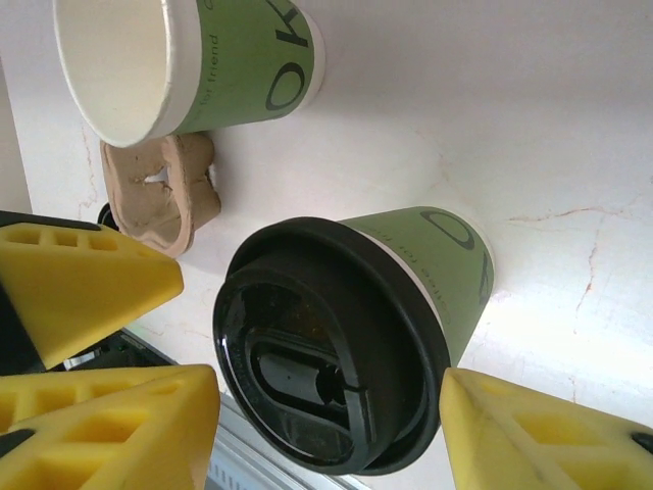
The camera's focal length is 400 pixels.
(1) If you widened the canvas to add room next to the black lid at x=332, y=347 on the side away from the cup, which edge would you extend, left or right?
Solution: right
(2) If the black lid and the cup swapped places, would the black lid end up farther from the camera than it is now?
Solution: yes
(3) With focus locked on the black lid, does the cup sit in front of the focus or behind the focus?
Solution: behind the focus
(4) Suppose the picture is mirrored left-to-right. Is the cup then to the right or left of the black lid?
Solution: right
